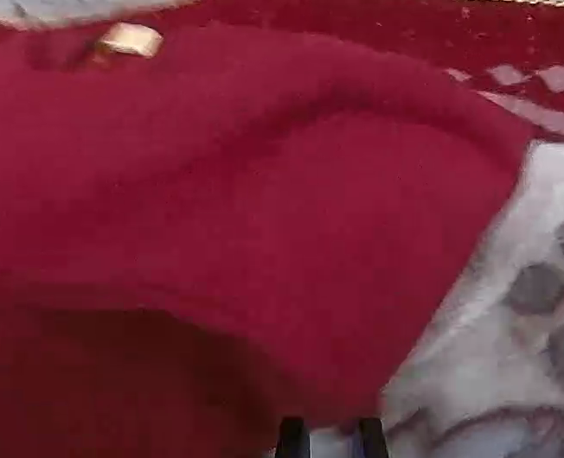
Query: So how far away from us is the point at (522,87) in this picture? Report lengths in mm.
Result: From the viewpoint of this photo, the point at (522,87) is 241 mm away.
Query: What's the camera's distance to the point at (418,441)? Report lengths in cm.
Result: Seen from the camera, the point at (418,441) lies at a depth of 14.3 cm.
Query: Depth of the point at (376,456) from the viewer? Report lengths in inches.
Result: The z-distance from the camera to the point at (376,456) is 3.8 in.
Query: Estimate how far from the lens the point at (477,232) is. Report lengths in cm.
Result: Along the camera's viewing axis, the point at (477,232) is 17.7 cm out.
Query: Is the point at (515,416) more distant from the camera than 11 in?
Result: Nope
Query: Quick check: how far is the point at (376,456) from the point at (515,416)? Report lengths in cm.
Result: In the real scene, the point at (376,456) and the point at (515,416) are separated by 6.8 cm, point to point.
